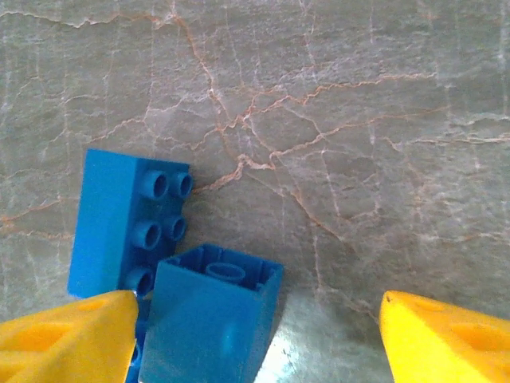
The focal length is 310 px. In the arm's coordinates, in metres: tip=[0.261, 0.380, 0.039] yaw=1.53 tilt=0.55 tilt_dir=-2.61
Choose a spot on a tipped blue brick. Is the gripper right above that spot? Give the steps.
Tipped blue brick: pixel (211, 320)
Where the gripper would land: (259, 306)
Error right in the picture ≈ -0.009 m
Error up in the picture ≈ 0.000 m
Picture right, in the arm's axes = (cos(yaw), sin(yaw)) = (cos(1.53), sin(1.53)) = (0.041, 0.999)
Picture up, in the arm's axes = (-sin(yaw), cos(yaw)) = (-0.999, 0.041)
Move = error right * picture right + error up * picture up = -0.009 * (0.041, 0.999) + 0.000 * (-0.999, 0.041) = (0.000, -0.009) m
Target = tip + move = (0.261, 0.380) + (0.000, -0.009) = (0.261, 0.371) m
Length of the move = sqrt(0.000^2 + (-0.009)^2) = 0.009 m
Lined up (within 0.02 m)? 0.009 < 0.02, so yes
